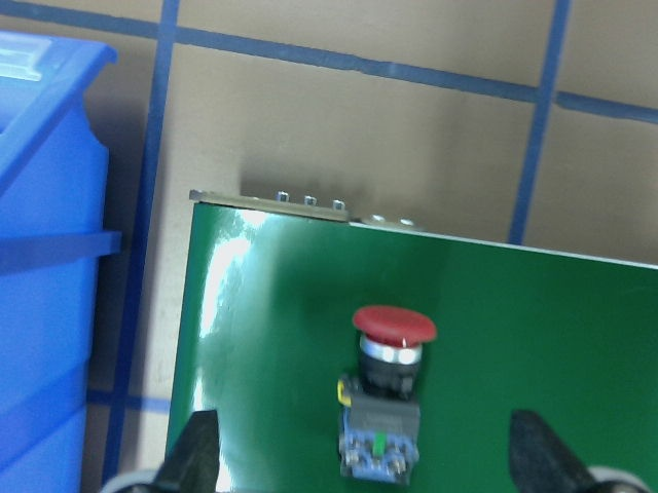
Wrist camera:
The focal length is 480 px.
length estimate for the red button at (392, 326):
42 mm
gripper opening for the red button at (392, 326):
20 mm
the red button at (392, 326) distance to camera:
232 mm
